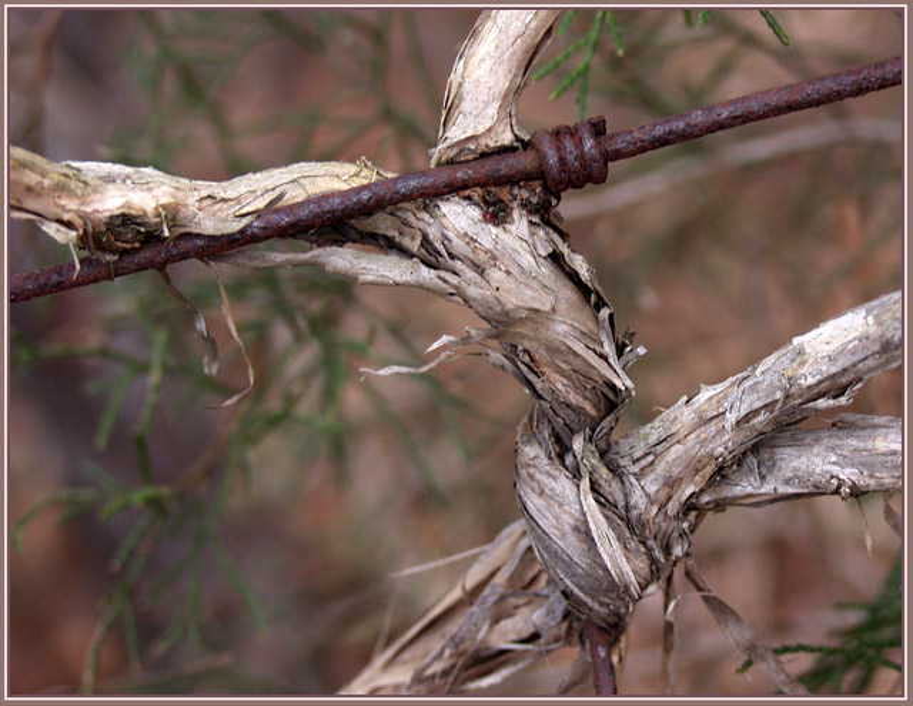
From this photo, how wide is the knot in wood at pixel x=591, y=524? It's about 0.5 in across.
Camera-to-rusty wire at pixel x=460, y=178 range? Estimated at 4.9 in.
camera to the knot in wood at pixel x=591, y=524 distance pls The camera is 5.2 in from the knot in wood at pixel x=591, y=524.
The wire twisted knot at pixel x=572, y=154 — depth? Around 4.9 in.
